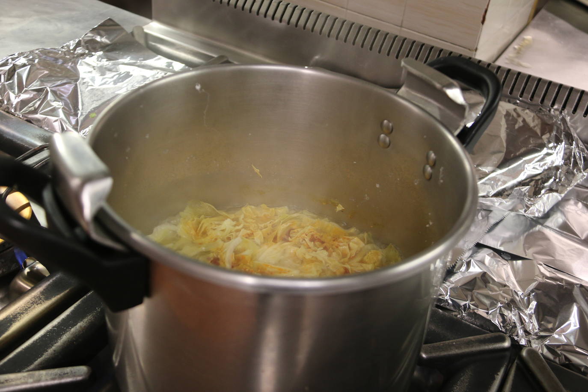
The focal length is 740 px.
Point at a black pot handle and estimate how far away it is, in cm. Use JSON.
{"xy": [477, 84], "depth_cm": 65.4}
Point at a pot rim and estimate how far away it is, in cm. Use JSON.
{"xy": [291, 281], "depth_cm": 45.8}
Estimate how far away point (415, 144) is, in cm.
65.5
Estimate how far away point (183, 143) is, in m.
0.712
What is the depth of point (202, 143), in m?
0.727
